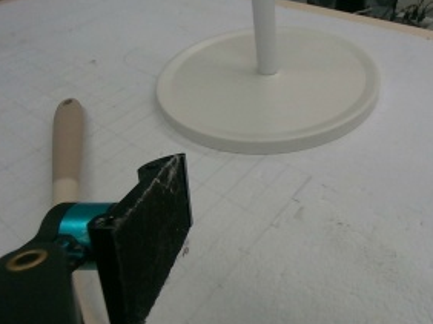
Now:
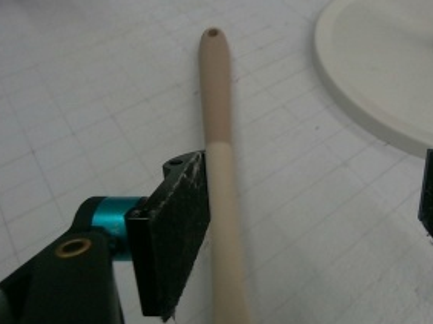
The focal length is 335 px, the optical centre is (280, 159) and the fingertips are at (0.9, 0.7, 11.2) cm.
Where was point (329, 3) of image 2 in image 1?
[170, 61]
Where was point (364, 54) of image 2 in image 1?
[197, 91]
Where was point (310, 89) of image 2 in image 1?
[156, 127]
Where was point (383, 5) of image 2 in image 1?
[215, 53]
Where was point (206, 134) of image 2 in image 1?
[53, 177]
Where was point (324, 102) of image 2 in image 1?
[168, 133]
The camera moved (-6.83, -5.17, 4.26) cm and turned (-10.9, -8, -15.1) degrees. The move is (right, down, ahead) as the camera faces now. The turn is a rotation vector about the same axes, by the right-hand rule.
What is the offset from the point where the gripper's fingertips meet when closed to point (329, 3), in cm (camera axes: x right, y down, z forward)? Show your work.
In image 1: (170, 61)
Lens distortion: small
Without the rotation = (170, 61) rotated by (10.9, 8, 15.1) degrees = (252, -30)
Parallax in x = 252 − 329 = -77 px
Pixels from centre = 252 − 280 = -28 px
Depth = (focal length × move right − pixels from centre × move ahead) ÷ parallax = (335 × (-6.83) − (-28) × 4.26) ÷ (-77) = (-2288.05 − (-119.28)) ÷ (-77) = -2168.77 ÷ (-77) = 28.2 cm
Right of the camera = (x − centre x) × depth ÷ focal length = (329 − 280) × 28.2 ÷ 335 = 4.1 cm
Down from the camera = (y − centre y) × depth ÷ focal length = (3 − 159) × 28.2 ÷ 335 = -13.1 cm
Offset = (right, down, depth) − fingertips = (4.1, -13.1, 28.2) − (0.9, 0.7, 11.2) = (3.2, -13.8, 17.0) cm
Between the fingers? no
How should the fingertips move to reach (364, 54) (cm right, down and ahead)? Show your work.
In image 1: (197, 91)
Lens distortion: small
Without the rotation = (197, 91) rotated by (10.9, 8, 15.1) degrees = (271, 10)
Parallax in x = 271 − 364 = -93 px
Pixels from centre = 271 − 280 = -9 px
Depth = (focal length × move right − pixels from centre × move ahead) ÷ parallax = (335 × (-6.83) − (-9) × 4.26) ÷ (-93) = (-2288.05 − (-38.34)) ÷ (-93) = -2249.71 ÷ (-93) = 24.2 cm
Right of the camera = (x − centre x) × depth ÷ focal length = (364 − 280) × 24.2 ÷ 335 = 6.1 cm
Down from the camera = (y − centre y) × depth ÷ focal length = (54 − 159) × 24.2 ÷ 335 = -7.6 cm
Offset = (right, down, depth) − fingertips = (6.1, -7.6, 24.2) − (0.9, 0.7, 11.2) = (5.2, -8.3, 13.0) cm
Between the fingers? no
